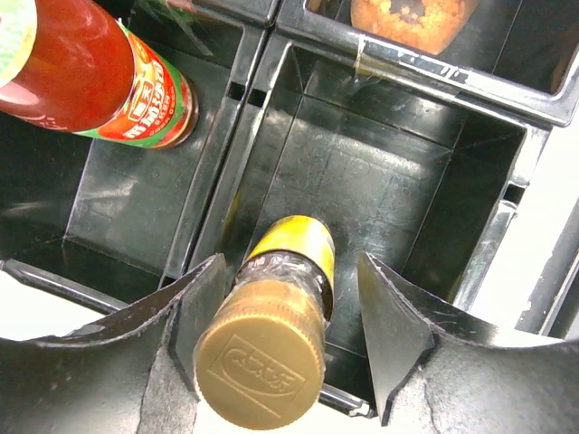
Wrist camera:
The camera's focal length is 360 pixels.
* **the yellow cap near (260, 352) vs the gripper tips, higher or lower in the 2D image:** lower
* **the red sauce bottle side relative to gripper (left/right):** left
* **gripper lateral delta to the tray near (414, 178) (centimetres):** right 7.6
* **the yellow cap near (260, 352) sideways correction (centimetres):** left 0.6
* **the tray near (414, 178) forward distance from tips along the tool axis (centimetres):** 7.7
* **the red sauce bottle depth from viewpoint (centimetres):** 12.2
